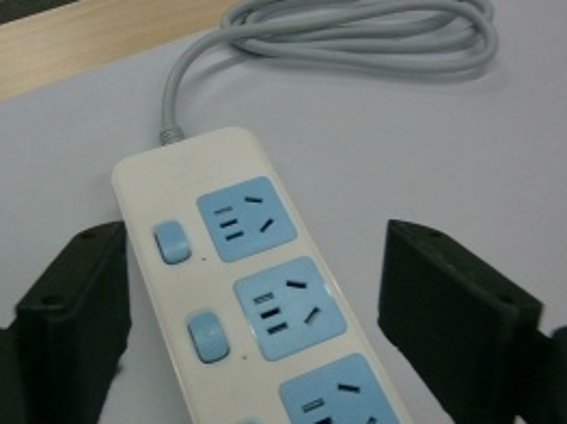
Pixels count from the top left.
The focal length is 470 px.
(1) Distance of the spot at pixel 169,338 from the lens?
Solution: 168 millimetres
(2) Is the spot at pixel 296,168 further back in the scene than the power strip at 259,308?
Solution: yes
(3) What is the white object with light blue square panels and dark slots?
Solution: A power strip.
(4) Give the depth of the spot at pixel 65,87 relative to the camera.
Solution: 266 millimetres
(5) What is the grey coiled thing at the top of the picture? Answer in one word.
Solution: Cable
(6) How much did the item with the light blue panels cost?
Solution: Can't tell from the photo.
